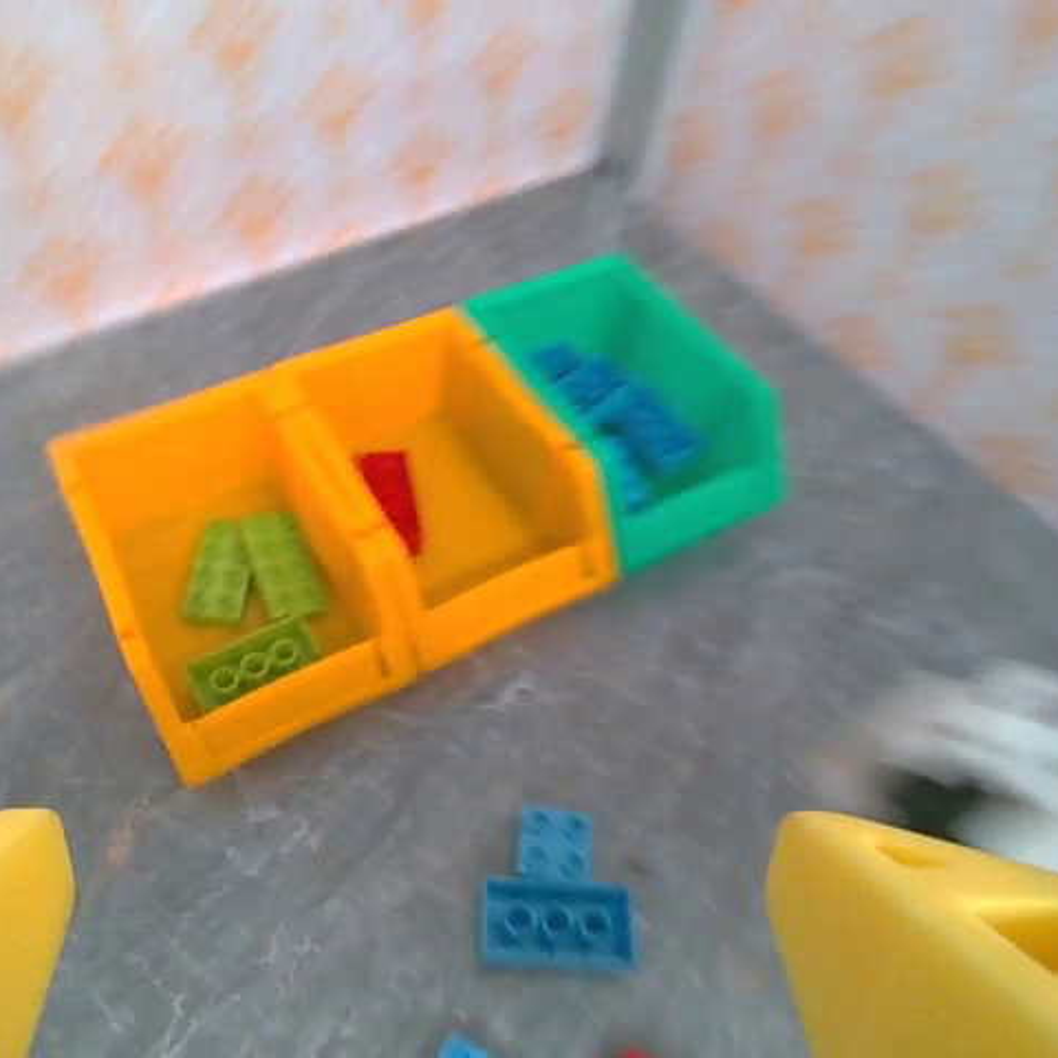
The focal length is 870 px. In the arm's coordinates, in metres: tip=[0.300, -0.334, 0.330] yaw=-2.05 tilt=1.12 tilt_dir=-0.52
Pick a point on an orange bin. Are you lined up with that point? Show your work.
Orange bin: at (173, 463)
Where the gripper would land if lowered straight down: below the image
Error right in the image ≈ -0.115 m
Error up in the image ≈ 0.288 m
Image right, in the arm's axes = (cos(yaw), sin(yaw)) = (cos(-2.05), sin(-2.05)) = (-0.461, -0.887)
Image up, in the arm's axes = (-sin(yaw), cos(yaw)) = (0.887, -0.461)
Move = error right × image right + error up × image up = -0.115 × (-0.461, -0.887) + 0.288 × (0.887, -0.461) = (0.308, -0.031) m
Goal = tip + move = (0.300, -0.334) + (0.308, -0.031) = (0.608, -0.365) m
Length of the move = √(0.308² + (-0.031)²) = 0.310 m
Lined up (within 0.02 m)? 0.310 ≥ 0.02, so no
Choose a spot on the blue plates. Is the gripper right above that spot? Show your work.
Blue plates: at (554, 904)
Where the gripper would land if lowered straight down: below the image
Error right in the image ≈ 0.078 m
Error up in the image ≈ 0.072 m
Image right, in the arm's axes = (cos(yaw), sin(yaw)) = (cos(-2.05), sin(-2.05)) = (-0.461, -0.887)
Image up, in the arm's axes = (-sin(yaw), cos(yaw)) = (0.887, -0.461)
Move = error right × image right + error up × image up = 0.078 × (-0.461, -0.887) + 0.072 × (0.887, -0.461) = (0.028, -0.102) m
Goal = tip + move = (0.300, -0.334) + (0.028, -0.102) = (0.328, -0.436) m
Length of the move = √(0.028² + (-0.102)²) = 0.106 m
Lined up (within 0.02 m)? 0.106 ≥ 0.02, so no
